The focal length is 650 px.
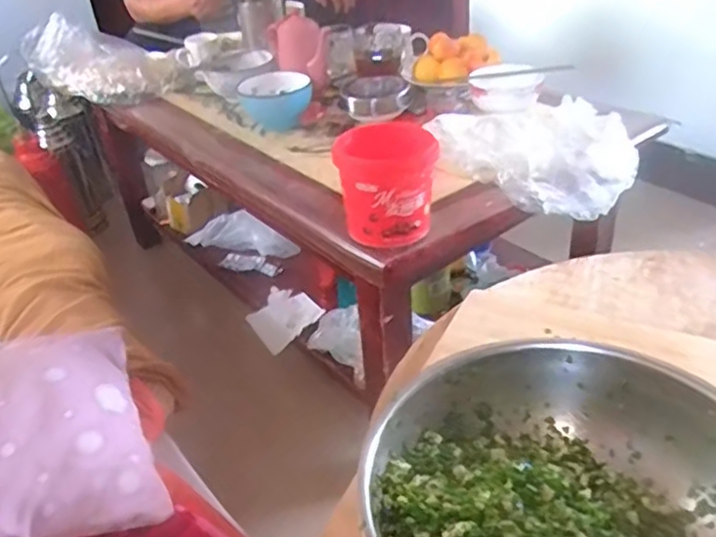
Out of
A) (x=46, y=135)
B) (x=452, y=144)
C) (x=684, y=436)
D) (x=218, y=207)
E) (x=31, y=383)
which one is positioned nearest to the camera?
(x=684, y=436)

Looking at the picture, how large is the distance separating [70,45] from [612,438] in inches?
57.54

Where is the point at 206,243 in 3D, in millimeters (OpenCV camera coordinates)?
(-368, -60, 1565)

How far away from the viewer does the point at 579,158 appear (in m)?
0.99

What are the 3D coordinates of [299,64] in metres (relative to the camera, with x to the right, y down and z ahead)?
(-0.122, -0.421, 1.342)

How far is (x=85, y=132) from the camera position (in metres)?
1.89

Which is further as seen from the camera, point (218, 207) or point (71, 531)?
point (218, 207)

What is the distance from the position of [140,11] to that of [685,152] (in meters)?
1.75

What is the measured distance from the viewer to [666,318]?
0.74 metres

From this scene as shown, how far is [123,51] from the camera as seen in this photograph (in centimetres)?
147.0

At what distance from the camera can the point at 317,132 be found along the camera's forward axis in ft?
4.05

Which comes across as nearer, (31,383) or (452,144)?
(31,383)

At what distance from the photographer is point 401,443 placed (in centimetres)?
51.3

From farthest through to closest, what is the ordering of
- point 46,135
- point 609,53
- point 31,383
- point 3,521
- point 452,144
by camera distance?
point 609,53 → point 46,135 → point 452,144 → point 31,383 → point 3,521

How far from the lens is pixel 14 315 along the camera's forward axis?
941mm

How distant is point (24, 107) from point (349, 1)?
114.8cm

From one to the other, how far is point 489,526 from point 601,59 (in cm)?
216.3

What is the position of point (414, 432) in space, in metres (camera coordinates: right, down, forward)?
(0.046, 0.132, 0.525)

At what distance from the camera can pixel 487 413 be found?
0.56 metres

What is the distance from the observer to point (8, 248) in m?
1.07

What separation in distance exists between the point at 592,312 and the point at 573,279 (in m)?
0.06

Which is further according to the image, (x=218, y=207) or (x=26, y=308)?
(x=218, y=207)

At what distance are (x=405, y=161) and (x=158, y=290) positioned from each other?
3.944 ft
